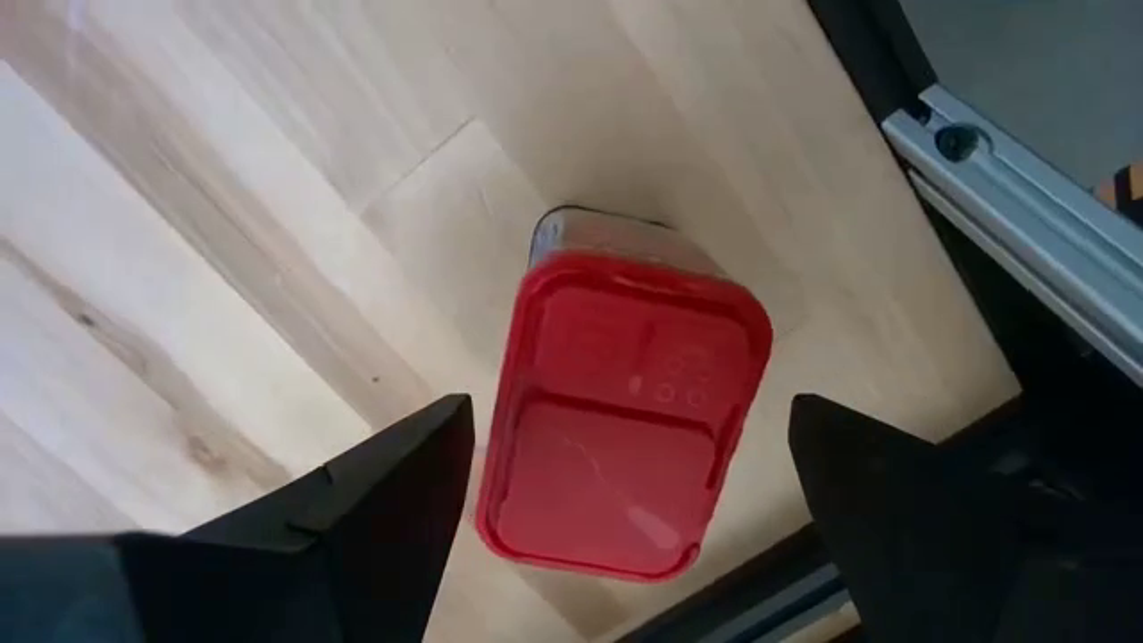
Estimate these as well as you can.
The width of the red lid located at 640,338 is 0.05 m.
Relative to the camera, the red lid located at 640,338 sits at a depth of 0.10 m.
